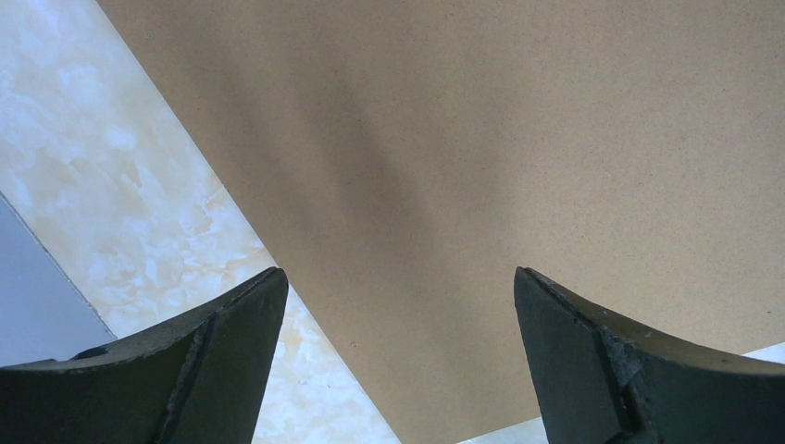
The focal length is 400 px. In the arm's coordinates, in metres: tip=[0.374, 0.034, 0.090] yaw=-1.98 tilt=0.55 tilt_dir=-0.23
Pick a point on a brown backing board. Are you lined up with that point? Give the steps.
Brown backing board: pixel (445, 142)
Where the gripper would land: (413, 215)
Offset right in the picture: about 0.016 m
Offset up in the picture: about 0.039 m
Picture right, in the arm's axes = (cos(yaw), sin(yaw)) = (cos(-1.98), sin(-1.98)) = (-0.398, -0.917)
Picture up, in the arm's axes = (-sin(yaw), cos(yaw)) = (0.917, -0.398)
Move = offset right * picture right + offset up * picture up = 0.016 * (-0.398, -0.917) + 0.039 * (0.917, -0.398) = (0.029, -0.030) m
New position = tip + move = (0.374, 0.034) + (0.029, -0.030) = (0.403, 0.004) m
Distance to move = sqrt(0.029^2 + (-0.030)^2) = 0.042 m
Lined up (within 0.02 m)? 0.042 >= 0.02, so no
